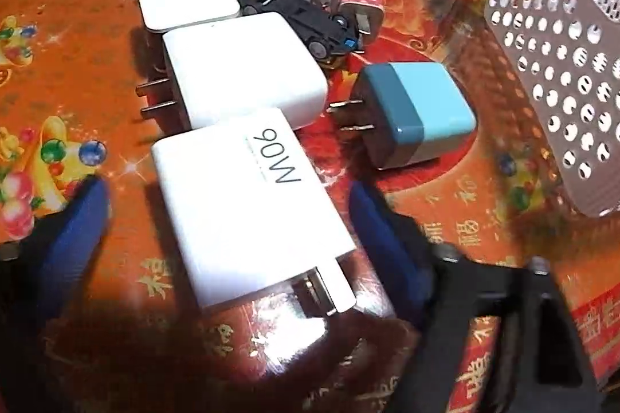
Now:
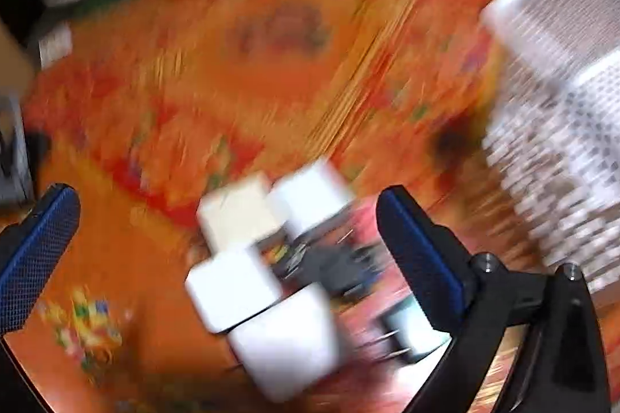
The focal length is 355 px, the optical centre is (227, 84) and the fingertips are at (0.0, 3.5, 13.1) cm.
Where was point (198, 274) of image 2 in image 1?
out of view
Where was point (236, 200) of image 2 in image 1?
out of view
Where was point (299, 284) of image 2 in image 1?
[265, 11]
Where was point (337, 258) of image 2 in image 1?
[314, 9]
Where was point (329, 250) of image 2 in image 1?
[306, 3]
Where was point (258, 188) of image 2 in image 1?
out of view
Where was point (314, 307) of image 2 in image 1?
[277, 25]
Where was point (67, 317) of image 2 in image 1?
out of view
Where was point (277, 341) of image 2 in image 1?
[220, 39]
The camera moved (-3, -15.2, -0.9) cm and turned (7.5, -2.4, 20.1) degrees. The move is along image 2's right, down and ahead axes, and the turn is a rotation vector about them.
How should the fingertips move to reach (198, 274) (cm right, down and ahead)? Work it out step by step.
In image 1: out of view, so can't triangulate
Depth ≈ 22.1 cm
Right of the camera ≈ -2.0 cm
Down from the camera ≈ 13.2 cm
From the fingertips = (right, down, depth) − fingertips = (-2.0, 13.2, 22.1) − (0.0, 3.5, 13.1) = (-2.0, 9.7, 9.0) cm
Between the fingers? no
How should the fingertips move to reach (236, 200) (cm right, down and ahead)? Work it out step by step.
In image 1: out of view, so can't triangulate
Depth ≈ 26.7 cm
Right of the camera ≈ 0.7 cm
Down from the camera ≈ 9.1 cm
From the fingertips = (right, down, depth) − fingertips = (0.7, 9.1, 26.7) − (0.0, 3.5, 13.1) = (0.7, 5.6, 13.6) cm
Between the fingers? no
